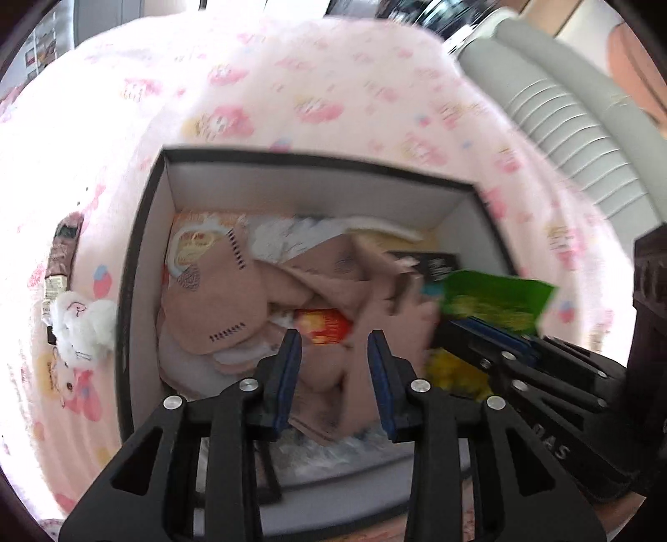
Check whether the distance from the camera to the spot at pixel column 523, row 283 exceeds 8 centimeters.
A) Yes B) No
A
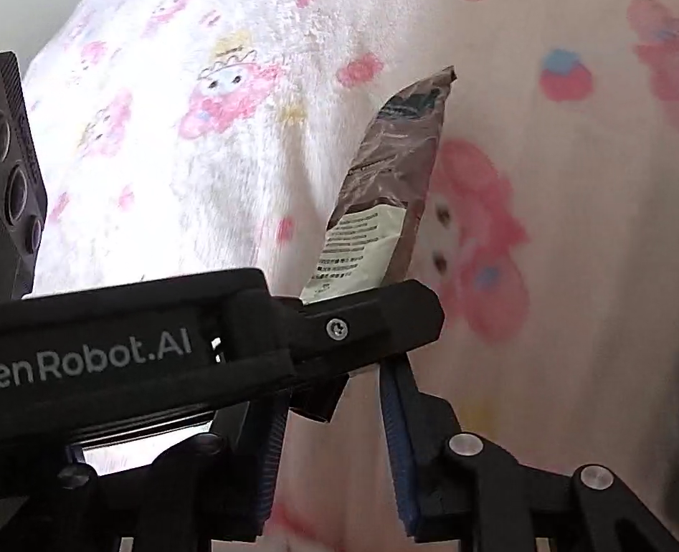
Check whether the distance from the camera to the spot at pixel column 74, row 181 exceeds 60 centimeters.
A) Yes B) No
B
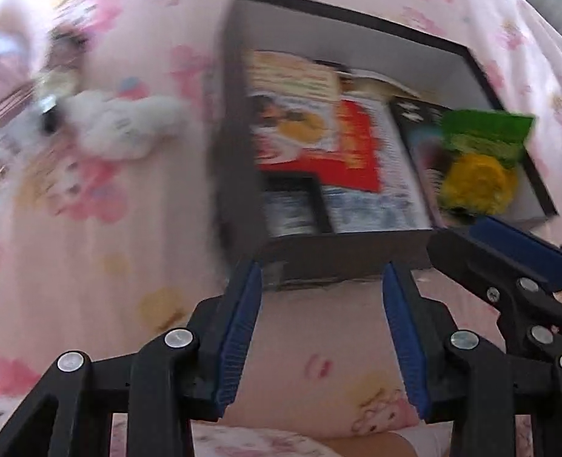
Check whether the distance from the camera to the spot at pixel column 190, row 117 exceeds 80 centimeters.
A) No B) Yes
A
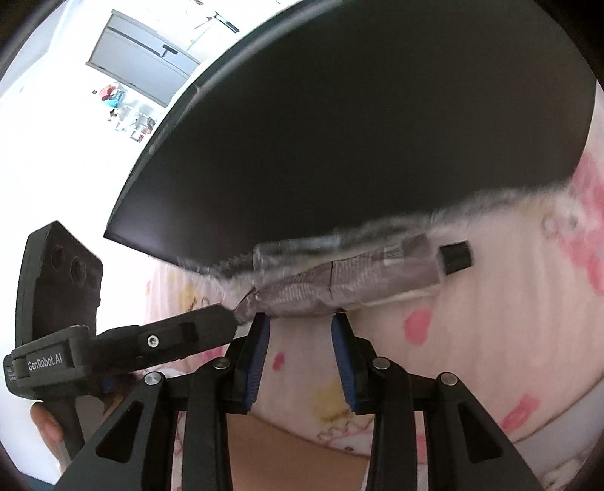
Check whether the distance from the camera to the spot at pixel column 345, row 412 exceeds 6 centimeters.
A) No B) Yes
B
